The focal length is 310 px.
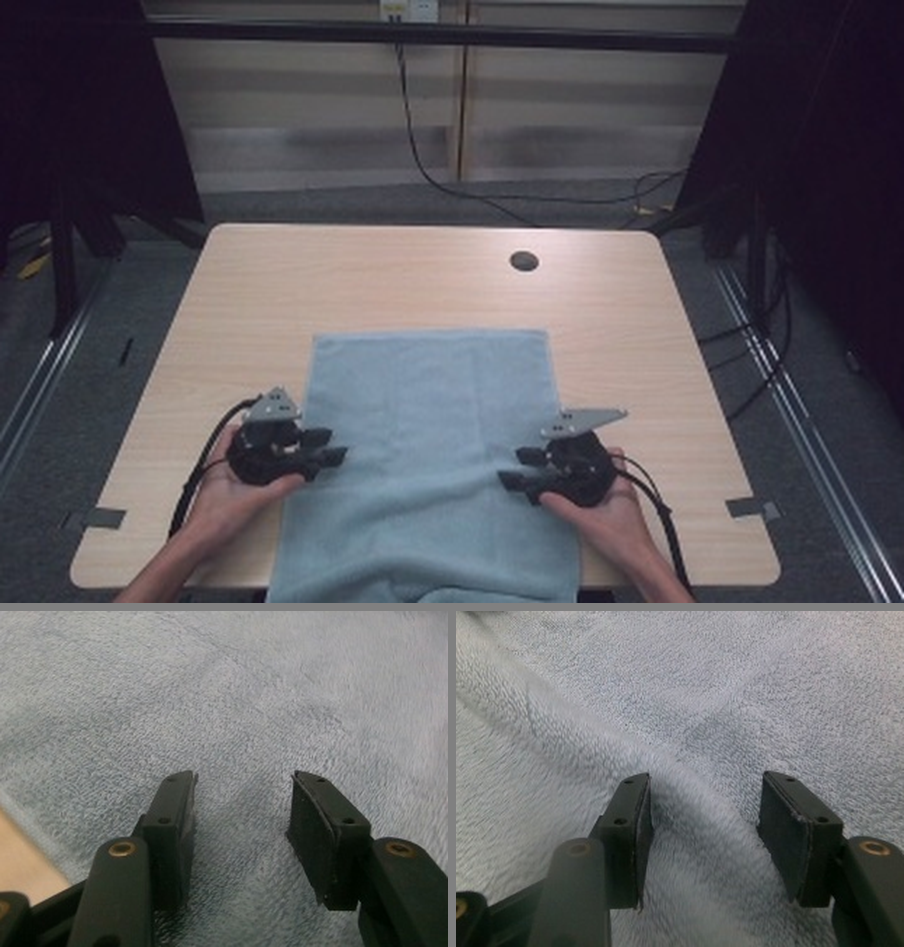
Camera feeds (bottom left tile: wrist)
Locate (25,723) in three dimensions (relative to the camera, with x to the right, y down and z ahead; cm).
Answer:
(-8.3, -2.3, 12.6)

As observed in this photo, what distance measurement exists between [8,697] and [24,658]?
31 millimetres

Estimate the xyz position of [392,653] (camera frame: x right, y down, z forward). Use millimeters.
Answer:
(103, -77, 195)

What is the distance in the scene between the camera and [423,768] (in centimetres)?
14.5

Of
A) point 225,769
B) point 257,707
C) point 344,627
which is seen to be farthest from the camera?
point 344,627

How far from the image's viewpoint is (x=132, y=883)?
0.193ft

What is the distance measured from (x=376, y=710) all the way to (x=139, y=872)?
0.15m

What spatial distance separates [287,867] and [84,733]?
0.317 feet

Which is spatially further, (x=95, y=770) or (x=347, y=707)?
(x=347, y=707)

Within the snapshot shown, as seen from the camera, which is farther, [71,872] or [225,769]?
[225,769]

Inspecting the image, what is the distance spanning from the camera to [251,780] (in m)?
0.13

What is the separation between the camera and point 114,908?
53mm

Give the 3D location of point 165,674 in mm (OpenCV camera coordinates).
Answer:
(-30, -54, 160)

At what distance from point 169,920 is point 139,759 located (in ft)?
0.21

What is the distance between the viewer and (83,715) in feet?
0.45

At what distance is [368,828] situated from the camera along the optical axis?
73 mm

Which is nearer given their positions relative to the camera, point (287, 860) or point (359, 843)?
point (359, 843)

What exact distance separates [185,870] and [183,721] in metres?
0.08

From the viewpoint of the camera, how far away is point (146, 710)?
0.14m

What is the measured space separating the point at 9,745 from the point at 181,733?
0.07 metres

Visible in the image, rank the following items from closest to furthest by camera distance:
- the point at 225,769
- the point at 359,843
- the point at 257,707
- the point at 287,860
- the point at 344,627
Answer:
the point at 359,843 → the point at 287,860 → the point at 225,769 → the point at 257,707 → the point at 344,627

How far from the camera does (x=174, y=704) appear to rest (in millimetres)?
150

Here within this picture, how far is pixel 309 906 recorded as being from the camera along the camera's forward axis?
94 mm
